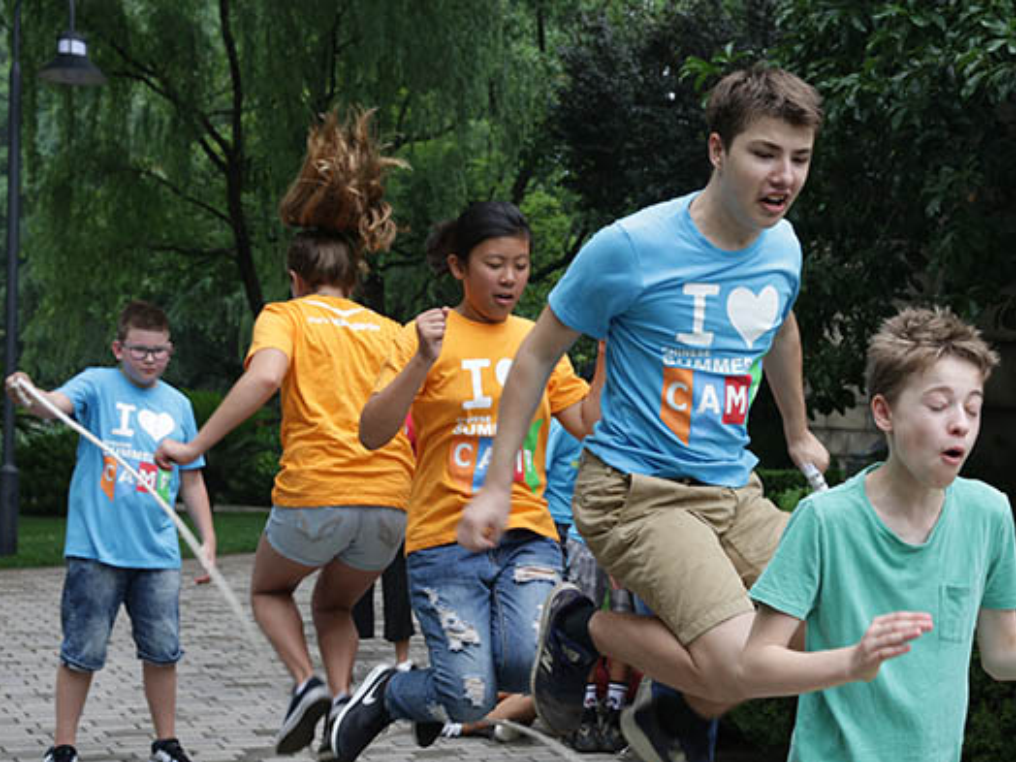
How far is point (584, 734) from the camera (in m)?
8.359
